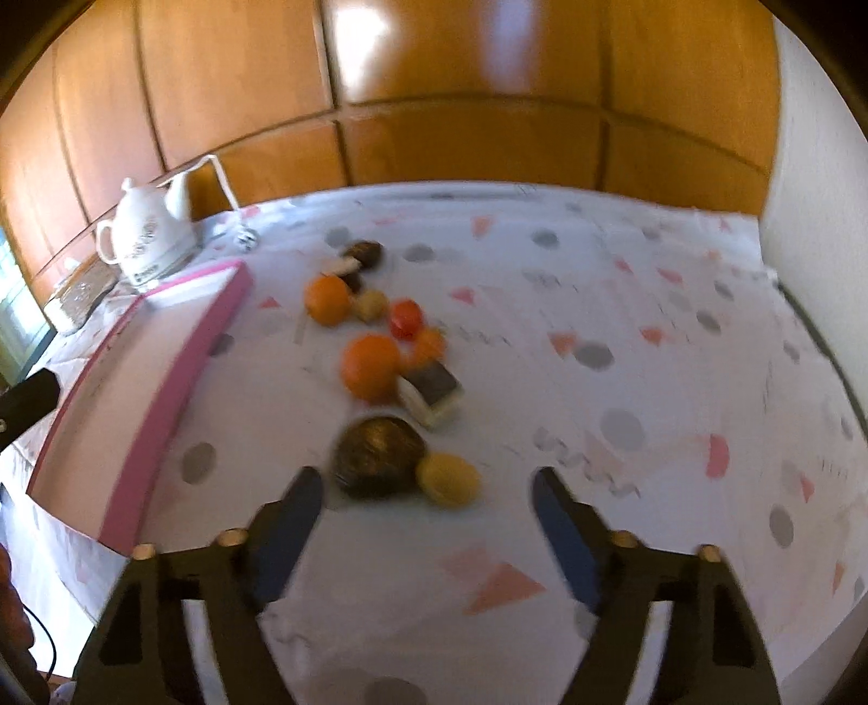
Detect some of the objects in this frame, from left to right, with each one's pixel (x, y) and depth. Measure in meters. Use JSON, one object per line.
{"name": "orange fruit", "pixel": [327, 301], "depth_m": 0.242}
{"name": "dark brown round object", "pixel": [353, 280], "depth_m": 0.280}
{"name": "dark brown round object", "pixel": [369, 254], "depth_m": 0.305}
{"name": "small yellow-brown ball", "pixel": [370, 306], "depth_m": 0.249}
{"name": "orange fruit", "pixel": [371, 364], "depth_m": 0.186}
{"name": "dark brown round object", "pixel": [374, 457], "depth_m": 0.150}
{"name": "red tomato", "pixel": [407, 318], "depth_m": 0.229}
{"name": "orange fruit", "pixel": [429, 345], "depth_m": 0.211}
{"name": "small dark brown object", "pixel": [429, 392], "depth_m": 0.170}
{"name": "small yellow-brown ball", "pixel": [450, 481], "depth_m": 0.145}

